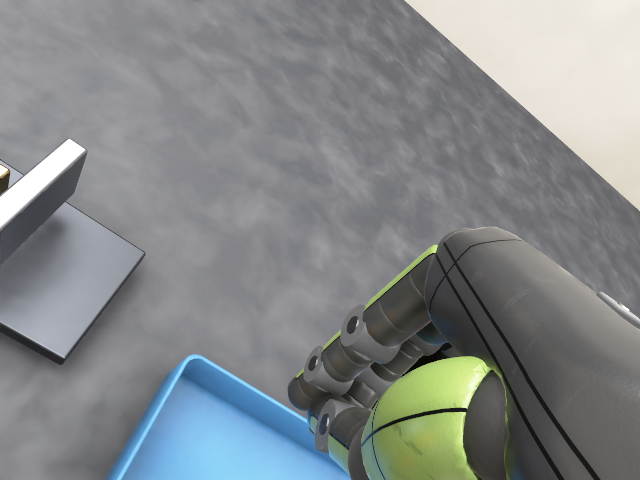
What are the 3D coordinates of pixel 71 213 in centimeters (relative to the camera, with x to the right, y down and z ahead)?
(-17.6, -1.9, 34.6)

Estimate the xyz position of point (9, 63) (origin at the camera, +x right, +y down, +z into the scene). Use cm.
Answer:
(-25.6, -14.5, 40.3)

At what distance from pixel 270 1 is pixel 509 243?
0.637 meters

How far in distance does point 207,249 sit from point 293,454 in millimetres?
179

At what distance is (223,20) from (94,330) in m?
0.409

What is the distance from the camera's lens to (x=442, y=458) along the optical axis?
0.308 ft

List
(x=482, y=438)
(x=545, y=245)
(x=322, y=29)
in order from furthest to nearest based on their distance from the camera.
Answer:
(x=545, y=245) > (x=322, y=29) > (x=482, y=438)

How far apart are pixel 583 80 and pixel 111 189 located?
1764 mm

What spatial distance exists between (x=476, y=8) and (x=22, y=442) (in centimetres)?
176.5

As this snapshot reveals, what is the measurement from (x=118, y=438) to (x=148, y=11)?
42.8cm

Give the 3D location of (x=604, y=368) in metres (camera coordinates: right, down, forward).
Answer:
(0.044, 0.020, 0.076)

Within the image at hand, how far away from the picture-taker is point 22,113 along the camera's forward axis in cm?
38.8

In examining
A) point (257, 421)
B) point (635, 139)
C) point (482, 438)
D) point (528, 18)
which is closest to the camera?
point (482, 438)

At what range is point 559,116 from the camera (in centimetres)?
180.6

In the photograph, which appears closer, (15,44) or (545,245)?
(15,44)

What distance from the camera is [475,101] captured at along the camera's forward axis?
2.848 ft

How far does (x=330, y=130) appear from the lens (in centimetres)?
59.7

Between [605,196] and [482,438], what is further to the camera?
[605,196]

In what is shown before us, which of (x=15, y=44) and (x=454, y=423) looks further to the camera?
(x=15, y=44)

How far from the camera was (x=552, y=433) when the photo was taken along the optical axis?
0.245 ft

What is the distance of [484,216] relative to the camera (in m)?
0.698

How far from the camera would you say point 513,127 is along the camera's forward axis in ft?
2.969

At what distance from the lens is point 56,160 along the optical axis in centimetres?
28.5
